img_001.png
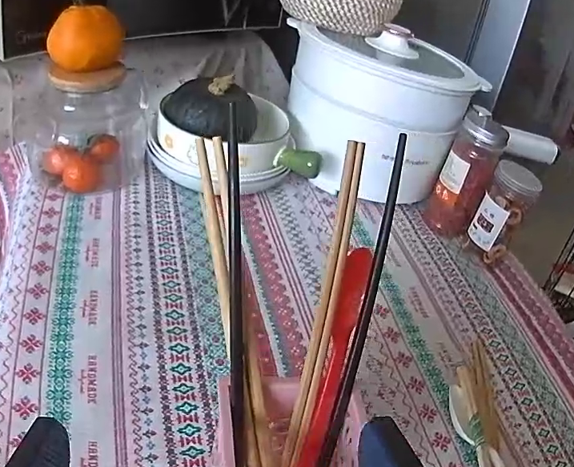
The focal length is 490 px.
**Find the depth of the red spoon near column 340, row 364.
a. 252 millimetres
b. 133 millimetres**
a. 252 millimetres

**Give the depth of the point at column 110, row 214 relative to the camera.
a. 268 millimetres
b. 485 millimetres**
b. 485 millimetres

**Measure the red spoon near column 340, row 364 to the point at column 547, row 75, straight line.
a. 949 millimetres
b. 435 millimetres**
a. 949 millimetres

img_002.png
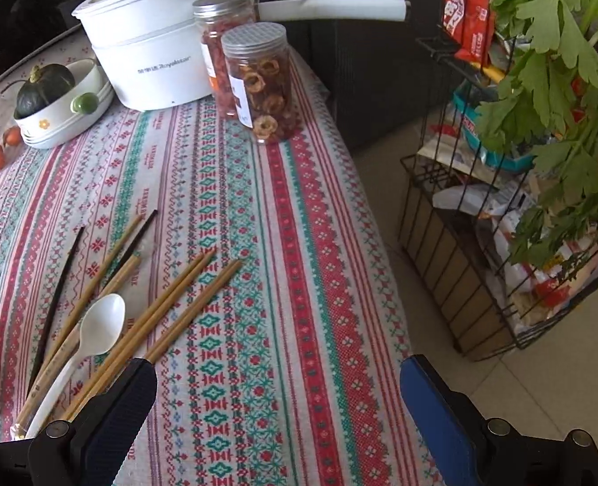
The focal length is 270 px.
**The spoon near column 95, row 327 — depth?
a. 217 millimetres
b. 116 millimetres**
a. 217 millimetres

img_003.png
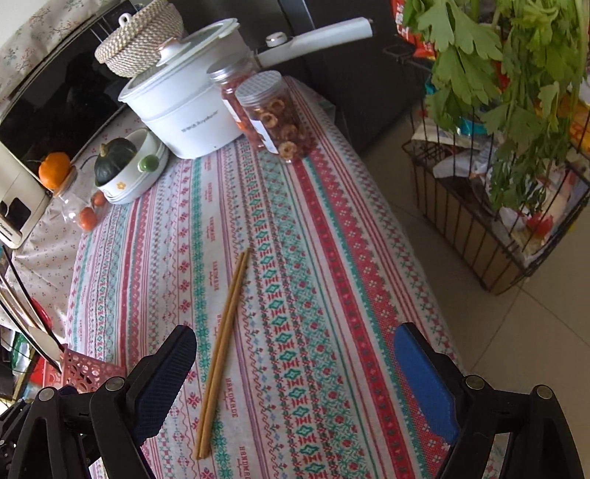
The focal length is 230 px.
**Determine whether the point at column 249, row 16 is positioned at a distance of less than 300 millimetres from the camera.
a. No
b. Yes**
a. No

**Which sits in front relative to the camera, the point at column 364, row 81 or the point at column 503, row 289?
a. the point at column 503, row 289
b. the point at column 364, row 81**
a. the point at column 503, row 289

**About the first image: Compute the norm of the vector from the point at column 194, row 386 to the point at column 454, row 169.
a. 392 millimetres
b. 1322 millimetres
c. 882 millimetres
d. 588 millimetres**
a. 392 millimetres

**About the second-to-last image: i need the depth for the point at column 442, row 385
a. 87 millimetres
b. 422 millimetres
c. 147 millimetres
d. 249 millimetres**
a. 87 millimetres

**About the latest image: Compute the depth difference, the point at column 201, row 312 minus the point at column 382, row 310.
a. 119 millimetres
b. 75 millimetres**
b. 75 millimetres

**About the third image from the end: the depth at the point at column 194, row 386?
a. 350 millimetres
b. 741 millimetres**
a. 350 millimetres

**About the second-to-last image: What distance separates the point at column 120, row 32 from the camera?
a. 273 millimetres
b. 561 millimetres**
a. 273 millimetres

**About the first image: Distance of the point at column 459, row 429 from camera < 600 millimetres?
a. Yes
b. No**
a. Yes

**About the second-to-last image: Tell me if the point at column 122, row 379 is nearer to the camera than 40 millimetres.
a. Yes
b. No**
b. No

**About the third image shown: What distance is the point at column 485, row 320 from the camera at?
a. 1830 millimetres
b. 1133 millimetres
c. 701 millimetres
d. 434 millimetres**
d. 434 millimetres

